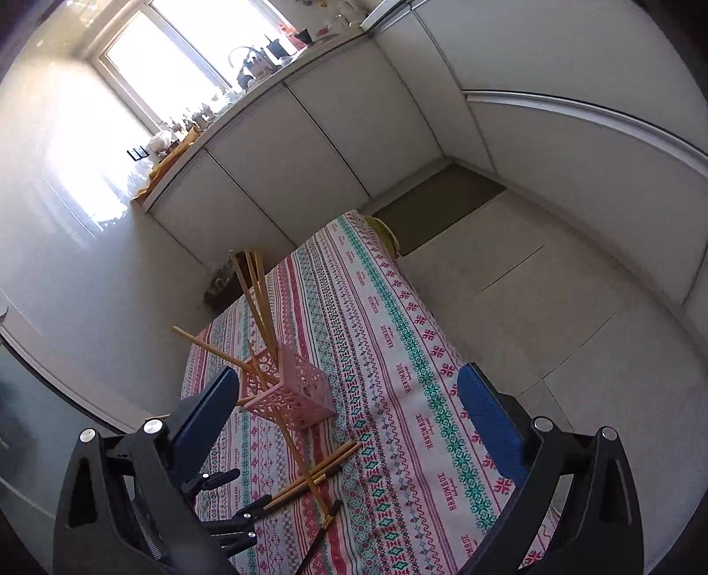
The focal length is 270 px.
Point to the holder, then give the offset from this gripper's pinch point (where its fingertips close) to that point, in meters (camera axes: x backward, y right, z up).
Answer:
(288, 394), offset (-0.149, -0.068, -0.074)

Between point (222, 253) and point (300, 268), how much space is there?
2.385 ft

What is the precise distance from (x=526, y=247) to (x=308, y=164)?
33.25 inches

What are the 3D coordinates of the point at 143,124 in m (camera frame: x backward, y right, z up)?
(-1.112, -1.321, 1.077)

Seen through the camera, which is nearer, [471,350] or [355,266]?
[355,266]

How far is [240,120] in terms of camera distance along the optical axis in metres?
0.829

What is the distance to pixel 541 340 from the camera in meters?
0.487

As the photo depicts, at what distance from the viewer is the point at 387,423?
0.274 metres

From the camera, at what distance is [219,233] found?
1087mm

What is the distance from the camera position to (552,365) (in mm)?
439

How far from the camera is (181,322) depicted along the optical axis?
0.854m

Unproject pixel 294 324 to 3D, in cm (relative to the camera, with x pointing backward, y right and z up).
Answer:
(-49.4, -10.2, -5.9)

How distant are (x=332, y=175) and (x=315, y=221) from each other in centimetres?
21.8

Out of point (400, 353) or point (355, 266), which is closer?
point (400, 353)

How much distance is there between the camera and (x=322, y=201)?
1107mm

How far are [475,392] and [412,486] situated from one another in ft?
0.632

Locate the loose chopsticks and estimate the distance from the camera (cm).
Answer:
[319, 478], 26.5 cm

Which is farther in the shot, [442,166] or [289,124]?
[442,166]

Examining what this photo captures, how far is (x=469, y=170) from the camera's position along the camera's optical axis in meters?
1.023
